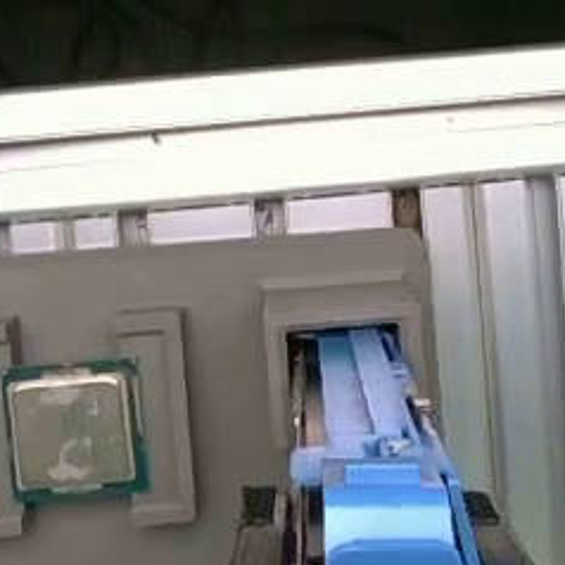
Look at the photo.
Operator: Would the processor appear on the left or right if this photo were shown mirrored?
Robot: right
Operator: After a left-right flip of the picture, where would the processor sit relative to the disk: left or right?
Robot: right
